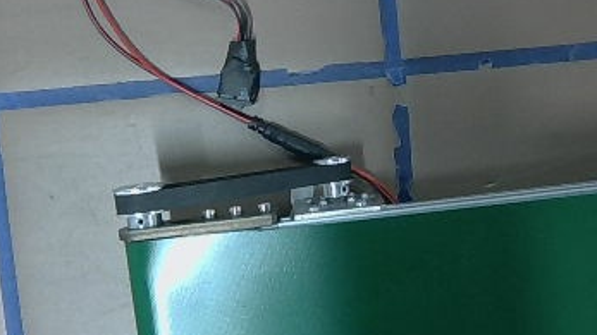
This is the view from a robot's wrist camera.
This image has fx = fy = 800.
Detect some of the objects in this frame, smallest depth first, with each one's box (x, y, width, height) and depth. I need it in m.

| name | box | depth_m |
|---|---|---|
| black cable connector | [217, 38, 43, 69] | 0.451 |
| black cable connector | [248, 119, 87, 42] | 0.462 |

